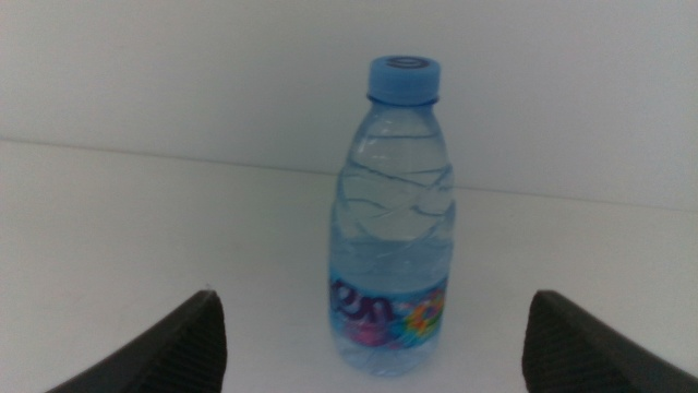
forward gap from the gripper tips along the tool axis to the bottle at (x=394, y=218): 113 millimeters
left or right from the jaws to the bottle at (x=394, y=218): Right
